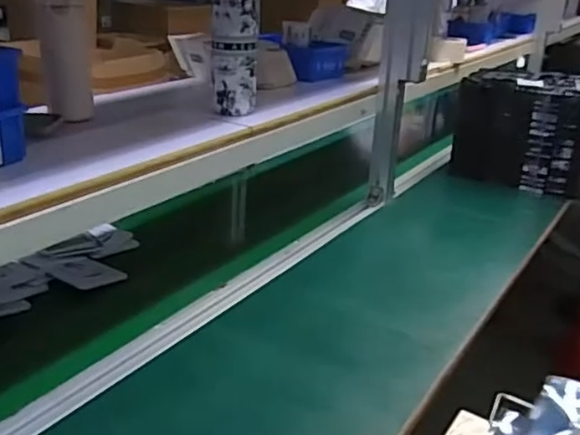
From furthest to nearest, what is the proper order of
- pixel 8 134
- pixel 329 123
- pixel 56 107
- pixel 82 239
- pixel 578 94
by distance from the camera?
1. pixel 578 94
2. pixel 329 123
3. pixel 82 239
4. pixel 56 107
5. pixel 8 134

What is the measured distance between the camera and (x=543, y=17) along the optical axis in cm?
200.6

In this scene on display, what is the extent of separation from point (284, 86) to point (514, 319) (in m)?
1.184

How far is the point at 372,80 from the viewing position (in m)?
1.184

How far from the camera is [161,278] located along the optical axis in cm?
94.6

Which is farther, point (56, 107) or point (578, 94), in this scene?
point (578, 94)

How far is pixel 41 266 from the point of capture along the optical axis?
876mm

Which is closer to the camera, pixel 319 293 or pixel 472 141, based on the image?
pixel 319 293

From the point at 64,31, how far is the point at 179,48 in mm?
347

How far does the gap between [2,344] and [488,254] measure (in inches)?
31.43

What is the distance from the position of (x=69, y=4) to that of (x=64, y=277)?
0.367m

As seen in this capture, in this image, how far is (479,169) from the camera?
1.386 metres

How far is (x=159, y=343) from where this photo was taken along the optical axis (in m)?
0.746

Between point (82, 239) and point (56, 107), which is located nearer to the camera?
point (56, 107)

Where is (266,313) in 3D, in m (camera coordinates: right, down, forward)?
(-0.031, 0.127, 0.815)

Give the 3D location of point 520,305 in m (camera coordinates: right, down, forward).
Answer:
(0.692, 0.266, 1.890)

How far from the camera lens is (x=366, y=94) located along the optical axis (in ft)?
3.842

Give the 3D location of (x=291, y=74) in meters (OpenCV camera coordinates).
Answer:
(0.003, -0.260, 1.129)

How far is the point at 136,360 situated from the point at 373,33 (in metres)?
0.817

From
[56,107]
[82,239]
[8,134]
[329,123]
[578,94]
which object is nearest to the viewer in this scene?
[8,134]

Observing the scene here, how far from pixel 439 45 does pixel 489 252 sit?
60.4 centimetres

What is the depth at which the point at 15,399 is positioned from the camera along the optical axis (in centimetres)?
65.5

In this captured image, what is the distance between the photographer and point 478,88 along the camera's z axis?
134.5 centimetres
